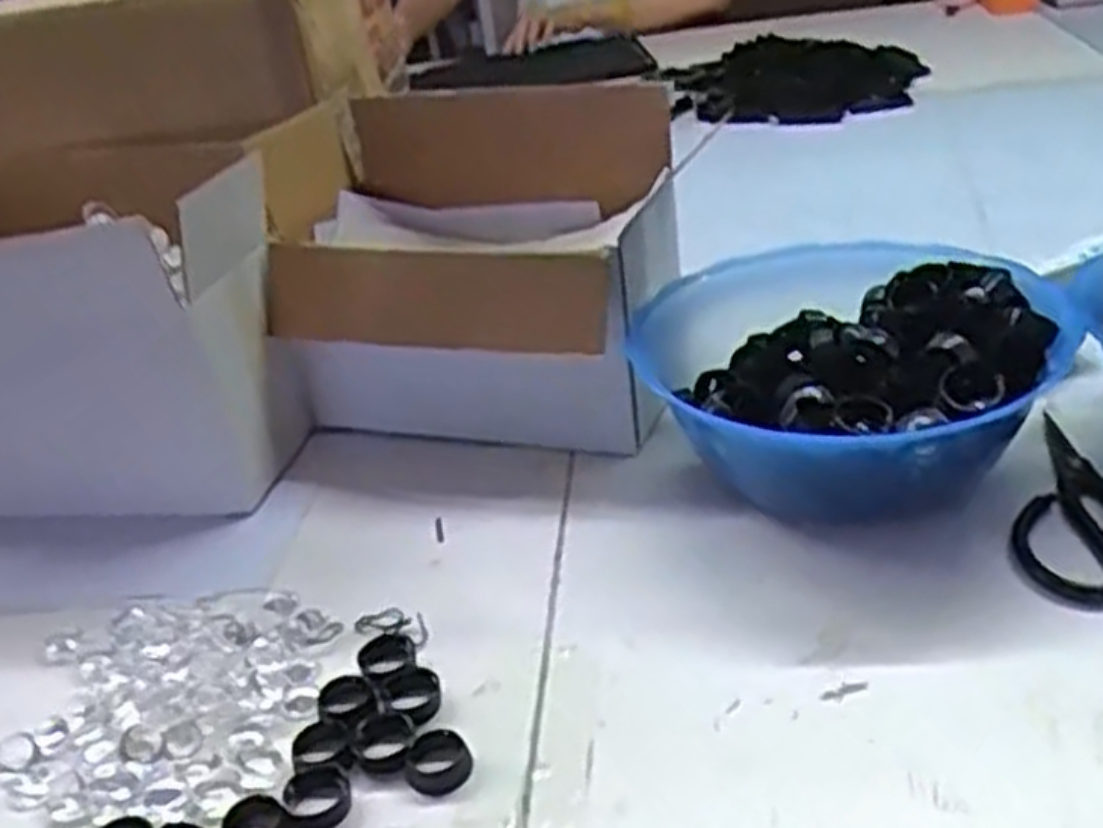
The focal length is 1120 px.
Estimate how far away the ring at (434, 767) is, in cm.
49.7
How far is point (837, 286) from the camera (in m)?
0.607
